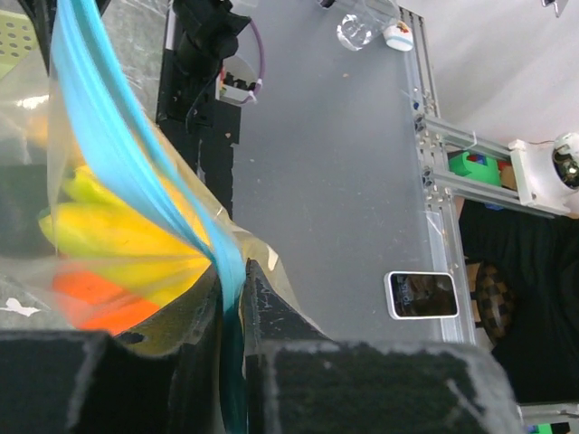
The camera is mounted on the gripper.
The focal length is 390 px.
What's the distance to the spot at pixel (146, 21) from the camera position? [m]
The camera is 0.569 m from the spot at pixel (146, 21).
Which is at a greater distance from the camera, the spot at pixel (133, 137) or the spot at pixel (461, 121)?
The spot at pixel (461, 121) is further.
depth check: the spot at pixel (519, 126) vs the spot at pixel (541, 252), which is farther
The spot at pixel (519, 126) is farther.
